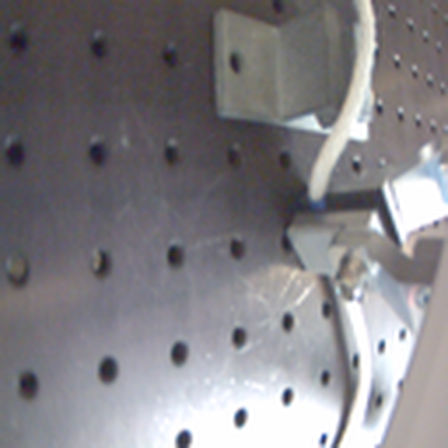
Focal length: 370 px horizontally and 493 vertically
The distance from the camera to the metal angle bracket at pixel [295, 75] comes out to 13 centimetres.
